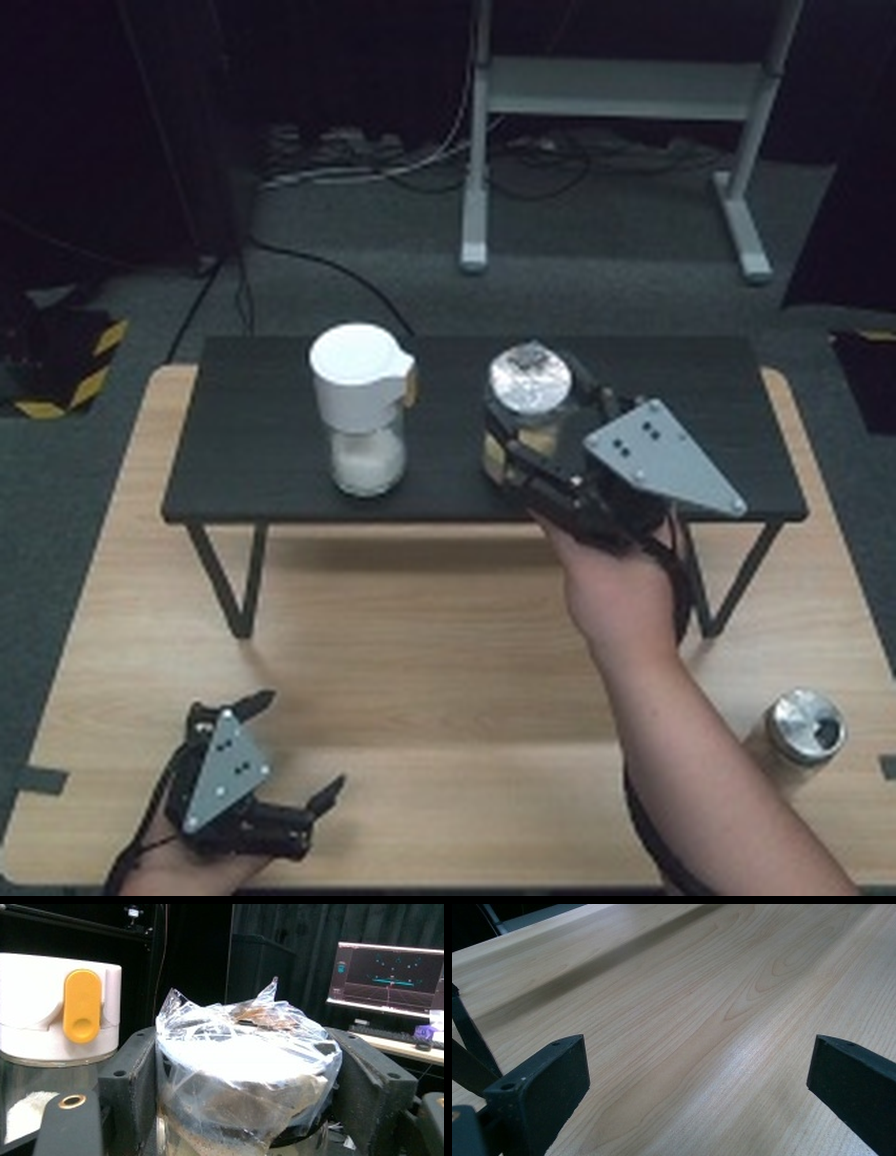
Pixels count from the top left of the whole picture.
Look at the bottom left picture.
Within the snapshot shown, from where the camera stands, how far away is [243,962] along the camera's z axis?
1.50 meters

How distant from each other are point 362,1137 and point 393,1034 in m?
1.58

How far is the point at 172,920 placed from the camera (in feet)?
4.66

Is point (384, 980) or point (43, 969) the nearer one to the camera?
point (43, 969)

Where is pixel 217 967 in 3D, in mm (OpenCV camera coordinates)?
(-22, -297, 1341)

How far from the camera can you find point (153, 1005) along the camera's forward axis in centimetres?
148.3

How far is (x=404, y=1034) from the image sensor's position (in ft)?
4.71

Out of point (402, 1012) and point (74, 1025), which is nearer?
point (74, 1025)

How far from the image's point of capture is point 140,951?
4.525 ft

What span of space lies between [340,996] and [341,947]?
0.27m

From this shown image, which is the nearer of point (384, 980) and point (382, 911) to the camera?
point (384, 980)

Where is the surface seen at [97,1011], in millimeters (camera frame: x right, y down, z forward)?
(-58, -8, 130)

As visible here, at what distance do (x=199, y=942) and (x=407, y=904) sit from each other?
4.163 ft

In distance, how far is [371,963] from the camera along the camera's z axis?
1546 mm

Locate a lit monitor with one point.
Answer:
(398, 978)

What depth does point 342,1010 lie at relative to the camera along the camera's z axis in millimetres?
1877

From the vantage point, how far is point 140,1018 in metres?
1.49

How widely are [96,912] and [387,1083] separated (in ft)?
4.39
